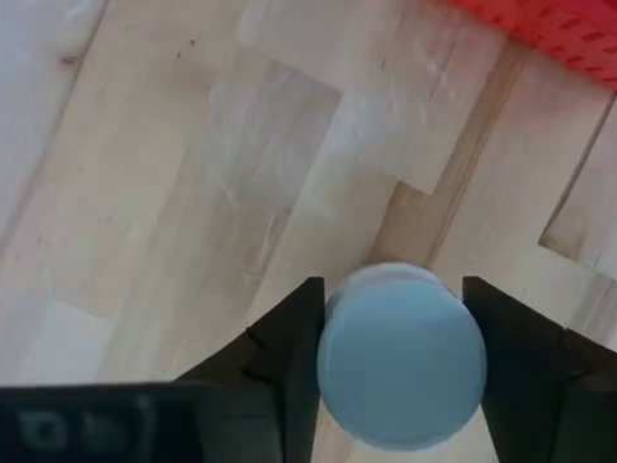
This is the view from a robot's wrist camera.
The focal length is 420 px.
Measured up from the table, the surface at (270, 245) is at zero centimetres.
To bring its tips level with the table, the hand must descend five centimetres.
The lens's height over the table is fifteen centimetres.
